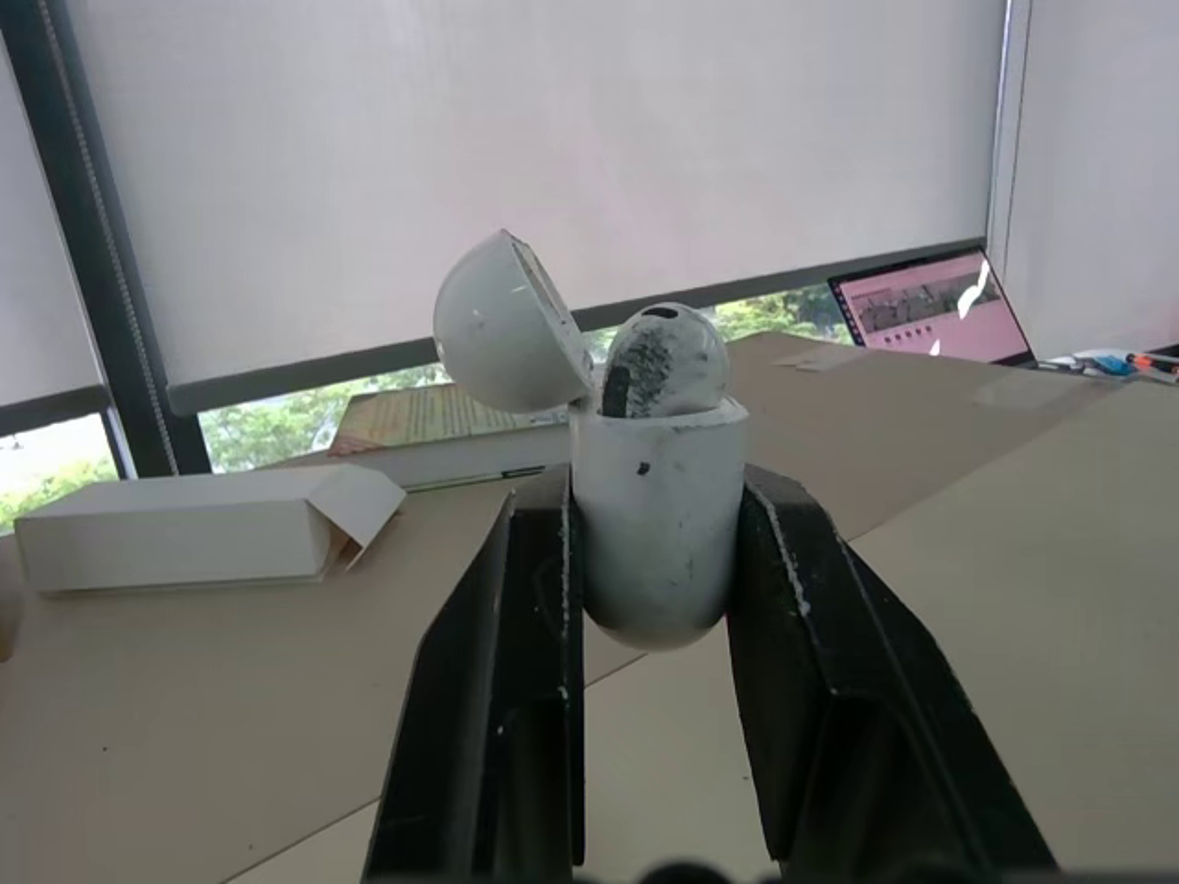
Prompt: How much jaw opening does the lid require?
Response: roughly 1.6 cm

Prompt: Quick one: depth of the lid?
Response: About 7.9 cm from the camera.

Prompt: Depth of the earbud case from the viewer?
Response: About 7.7 cm.

